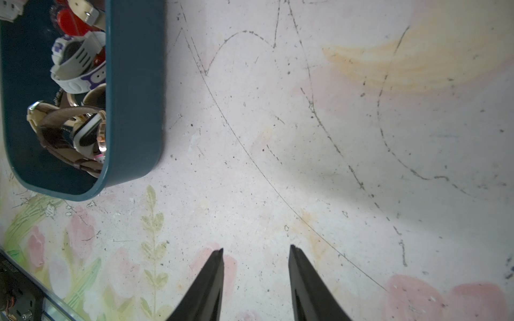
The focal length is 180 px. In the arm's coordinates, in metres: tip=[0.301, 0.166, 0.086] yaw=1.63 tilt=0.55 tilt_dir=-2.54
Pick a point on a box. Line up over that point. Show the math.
Box: at (133, 96)
Going straight down, the gripper lands at: (279, 216)
Gap right in the image ≈ -0.119 m
Gap up in the image ≈ 0.098 m
Image right, in the arm's axes = (cos(yaw), sin(yaw)) = (cos(1.63), sin(1.63)) = (-0.059, 0.998)
Image up, in the arm's axes = (-sin(yaw), cos(yaw)) = (-0.998, -0.059)
Move = gap right × image right + gap up × image up = -0.119 × (-0.059, 0.998) + 0.098 × (-0.998, -0.059) = (-0.091, -0.125) m
Goal = tip + move = (0.301, 0.166) + (-0.091, -0.125) = (0.210, 0.041) m
Distance to move = √((-0.091)² + (-0.125)²) = 0.155 m
Already lined up (within 0.02 m)? 0.155 ≥ 0.02, so no
